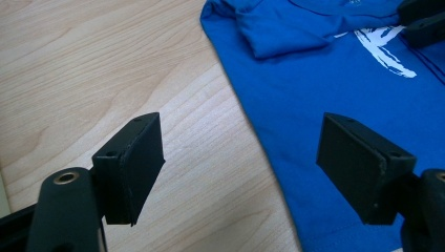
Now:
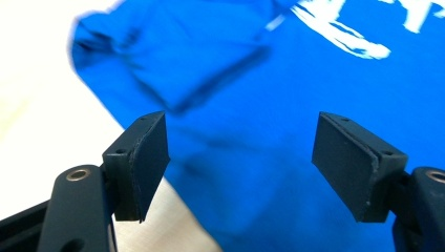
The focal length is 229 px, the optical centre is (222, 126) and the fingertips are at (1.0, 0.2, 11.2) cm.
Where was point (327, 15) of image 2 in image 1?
[379, 42]
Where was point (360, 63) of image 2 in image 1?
[393, 78]
